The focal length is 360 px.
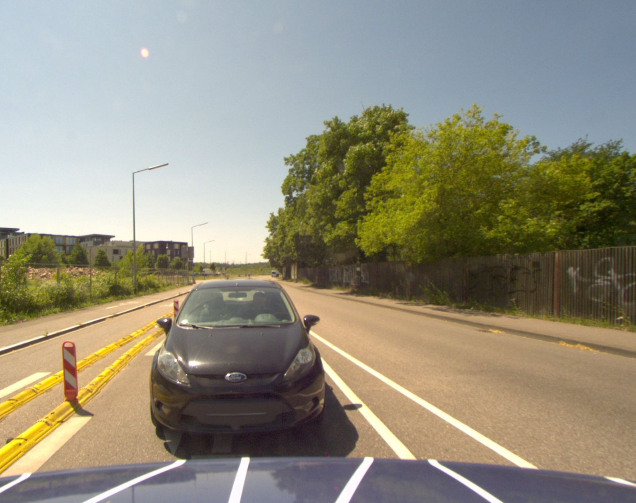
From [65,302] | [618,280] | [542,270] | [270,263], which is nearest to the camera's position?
[618,280]

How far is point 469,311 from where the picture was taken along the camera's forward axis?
15.2m

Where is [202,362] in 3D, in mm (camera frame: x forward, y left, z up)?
(3171, 1078, -1019)

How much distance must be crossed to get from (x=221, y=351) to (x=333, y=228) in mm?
22128

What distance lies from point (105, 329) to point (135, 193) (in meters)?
15.1

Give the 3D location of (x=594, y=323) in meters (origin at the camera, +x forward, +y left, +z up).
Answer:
(11.33, -7.15, -1.97)

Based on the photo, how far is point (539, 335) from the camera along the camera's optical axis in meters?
10.5

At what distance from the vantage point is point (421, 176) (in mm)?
15887

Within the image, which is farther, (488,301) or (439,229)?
(439,229)

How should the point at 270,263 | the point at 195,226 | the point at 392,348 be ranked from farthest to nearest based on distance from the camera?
the point at 270,263
the point at 195,226
the point at 392,348

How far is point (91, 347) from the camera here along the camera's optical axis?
7.67m

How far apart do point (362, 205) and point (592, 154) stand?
4963 centimetres

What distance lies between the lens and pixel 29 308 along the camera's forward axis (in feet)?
37.3

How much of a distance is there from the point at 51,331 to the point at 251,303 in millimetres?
8604

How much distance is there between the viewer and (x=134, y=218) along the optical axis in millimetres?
22319

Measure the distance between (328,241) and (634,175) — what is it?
154 feet

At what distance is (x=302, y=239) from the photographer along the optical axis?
107 ft

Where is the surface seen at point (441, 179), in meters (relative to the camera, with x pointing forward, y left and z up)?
(16.26, -4.71, 2.86)

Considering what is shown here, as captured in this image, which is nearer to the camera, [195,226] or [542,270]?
[542,270]

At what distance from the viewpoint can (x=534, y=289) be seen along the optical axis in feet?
43.7

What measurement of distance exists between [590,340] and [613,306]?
6.24 ft

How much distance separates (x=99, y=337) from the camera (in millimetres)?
9009

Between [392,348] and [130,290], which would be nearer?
[392,348]
